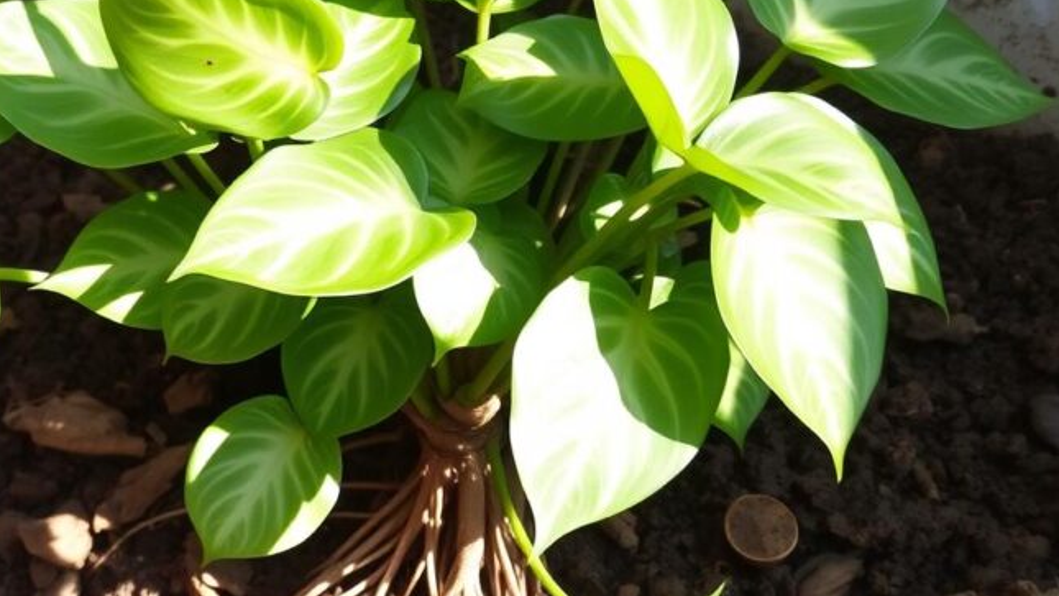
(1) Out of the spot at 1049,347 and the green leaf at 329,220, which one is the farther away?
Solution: the spot at 1049,347
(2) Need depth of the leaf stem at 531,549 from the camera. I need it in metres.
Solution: 0.444 m
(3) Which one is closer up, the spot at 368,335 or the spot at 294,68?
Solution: the spot at 294,68
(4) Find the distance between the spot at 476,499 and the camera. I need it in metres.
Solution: 0.486 m
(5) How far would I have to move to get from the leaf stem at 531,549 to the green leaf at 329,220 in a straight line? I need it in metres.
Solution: 0.105 m
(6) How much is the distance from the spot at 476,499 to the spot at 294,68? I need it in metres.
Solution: 0.144 m
